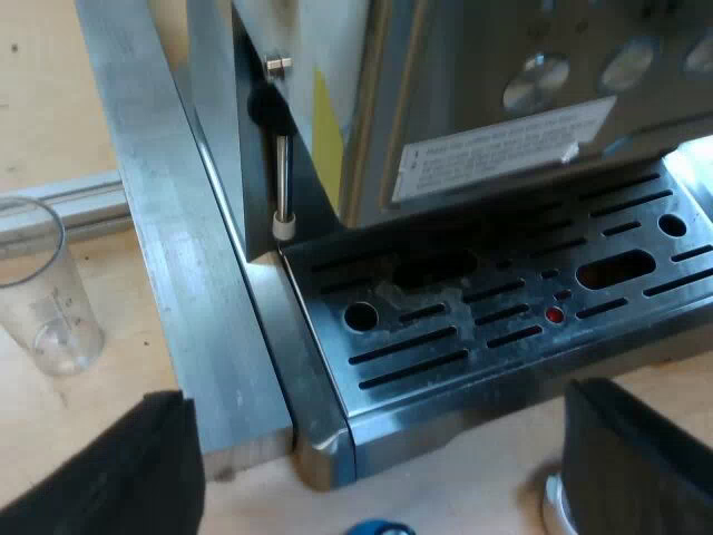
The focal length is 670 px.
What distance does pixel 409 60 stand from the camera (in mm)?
158

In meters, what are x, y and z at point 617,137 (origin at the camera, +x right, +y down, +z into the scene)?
(0.081, -0.047, 0.218)

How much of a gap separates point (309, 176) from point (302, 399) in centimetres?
11.8

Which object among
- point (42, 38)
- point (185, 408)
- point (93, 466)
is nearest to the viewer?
point (93, 466)

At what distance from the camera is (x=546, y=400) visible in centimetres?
41.1

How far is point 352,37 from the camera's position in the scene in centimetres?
16.3

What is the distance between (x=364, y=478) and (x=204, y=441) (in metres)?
0.102

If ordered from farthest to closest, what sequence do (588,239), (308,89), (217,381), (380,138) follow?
(588,239)
(217,381)
(308,89)
(380,138)

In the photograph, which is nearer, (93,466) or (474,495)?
(93,466)

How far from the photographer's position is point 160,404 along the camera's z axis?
10.7cm

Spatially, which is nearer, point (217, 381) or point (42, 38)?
point (217, 381)

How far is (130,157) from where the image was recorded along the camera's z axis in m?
0.432

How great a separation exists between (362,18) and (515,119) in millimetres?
57

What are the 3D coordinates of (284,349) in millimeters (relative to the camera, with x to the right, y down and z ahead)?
(-45, 36, 373)

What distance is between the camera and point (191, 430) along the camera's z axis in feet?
0.373

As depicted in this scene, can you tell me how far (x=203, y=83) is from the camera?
398 millimetres

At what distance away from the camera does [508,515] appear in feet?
1.292

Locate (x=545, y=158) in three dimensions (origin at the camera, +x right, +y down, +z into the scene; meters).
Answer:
(0.056, -0.039, 0.212)

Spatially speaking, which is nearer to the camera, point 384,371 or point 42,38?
point 384,371

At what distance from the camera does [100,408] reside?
39.8 centimetres

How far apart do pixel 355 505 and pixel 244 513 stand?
0.062 meters

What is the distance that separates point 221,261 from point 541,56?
26.6 centimetres

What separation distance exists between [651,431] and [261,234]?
1.023 ft
